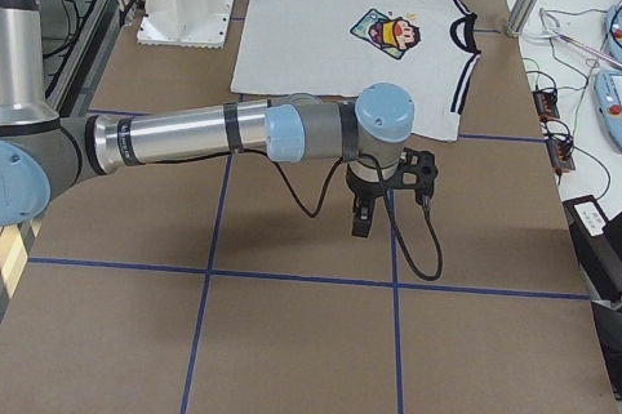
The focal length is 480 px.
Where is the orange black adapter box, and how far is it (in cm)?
(545, 101), 138.3 cm
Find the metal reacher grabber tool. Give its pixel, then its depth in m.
(550, 25), 1.620 m
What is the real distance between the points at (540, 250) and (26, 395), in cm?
107.9
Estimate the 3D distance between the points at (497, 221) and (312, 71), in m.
0.62
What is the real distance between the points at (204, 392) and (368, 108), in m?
0.65
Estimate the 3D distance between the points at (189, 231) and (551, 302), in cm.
78.6
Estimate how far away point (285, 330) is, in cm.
95.4
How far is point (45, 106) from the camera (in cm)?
61.6
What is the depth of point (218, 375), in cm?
90.9
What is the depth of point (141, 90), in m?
1.32
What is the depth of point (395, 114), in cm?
59.2
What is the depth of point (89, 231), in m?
1.08
